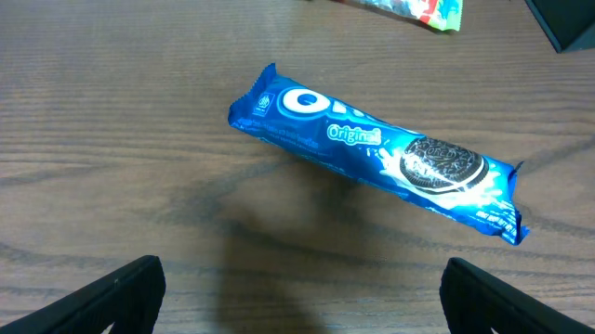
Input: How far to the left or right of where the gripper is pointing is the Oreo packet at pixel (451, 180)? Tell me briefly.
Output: Just about 8.4 cm to the right.
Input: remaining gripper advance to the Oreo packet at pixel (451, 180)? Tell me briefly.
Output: The Oreo packet at pixel (451, 180) is 7.6 cm ahead.
